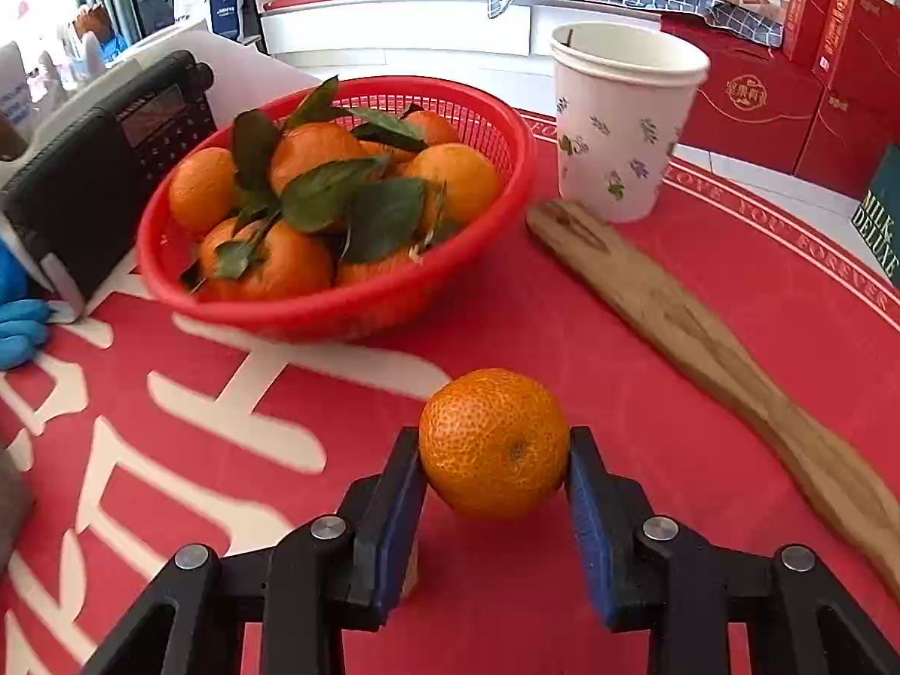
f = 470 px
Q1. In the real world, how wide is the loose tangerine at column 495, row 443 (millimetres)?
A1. Around 35 millimetres, I'd say.

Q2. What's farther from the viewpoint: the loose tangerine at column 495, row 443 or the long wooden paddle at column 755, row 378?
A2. It would be the long wooden paddle.

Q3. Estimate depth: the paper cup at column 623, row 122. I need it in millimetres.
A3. I'd say 172 millimetres.

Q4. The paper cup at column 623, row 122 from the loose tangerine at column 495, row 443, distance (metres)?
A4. ~0.14 metres

